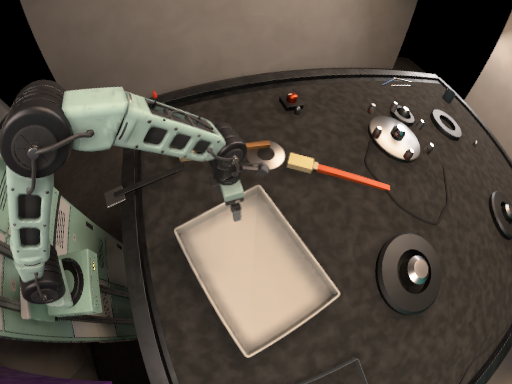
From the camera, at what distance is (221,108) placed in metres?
1.026

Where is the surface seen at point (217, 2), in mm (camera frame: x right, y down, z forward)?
(-379, -1868, 1675)

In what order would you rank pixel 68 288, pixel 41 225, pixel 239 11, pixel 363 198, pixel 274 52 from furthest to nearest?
pixel 274 52, pixel 239 11, pixel 363 198, pixel 68 288, pixel 41 225

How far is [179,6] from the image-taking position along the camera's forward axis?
5.210 ft

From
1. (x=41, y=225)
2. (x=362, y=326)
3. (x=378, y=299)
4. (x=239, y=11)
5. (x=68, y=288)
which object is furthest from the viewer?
(x=239, y=11)

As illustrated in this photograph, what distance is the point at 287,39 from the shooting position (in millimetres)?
2264

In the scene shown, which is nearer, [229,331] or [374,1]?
[229,331]

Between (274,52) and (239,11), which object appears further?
(274,52)

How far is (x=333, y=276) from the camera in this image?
642 millimetres

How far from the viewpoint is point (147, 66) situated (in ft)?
6.611

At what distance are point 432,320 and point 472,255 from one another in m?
0.388

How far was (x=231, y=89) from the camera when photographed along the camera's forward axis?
1107 mm

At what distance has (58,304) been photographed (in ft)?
1.163

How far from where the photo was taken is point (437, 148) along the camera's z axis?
3.140 ft

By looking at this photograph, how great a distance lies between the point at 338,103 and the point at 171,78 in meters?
2.012

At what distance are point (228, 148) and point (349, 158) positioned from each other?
0.649 m

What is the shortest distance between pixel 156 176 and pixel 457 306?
1273mm

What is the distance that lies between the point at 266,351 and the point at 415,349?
506mm

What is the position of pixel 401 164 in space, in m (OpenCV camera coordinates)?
(0.659, -0.125, 0.881)

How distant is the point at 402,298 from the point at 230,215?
25.02 inches

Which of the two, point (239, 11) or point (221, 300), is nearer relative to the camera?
point (221, 300)

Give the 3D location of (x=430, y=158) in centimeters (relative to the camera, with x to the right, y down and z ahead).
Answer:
(88.9, -17.1, 91.4)

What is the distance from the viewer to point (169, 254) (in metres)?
0.668
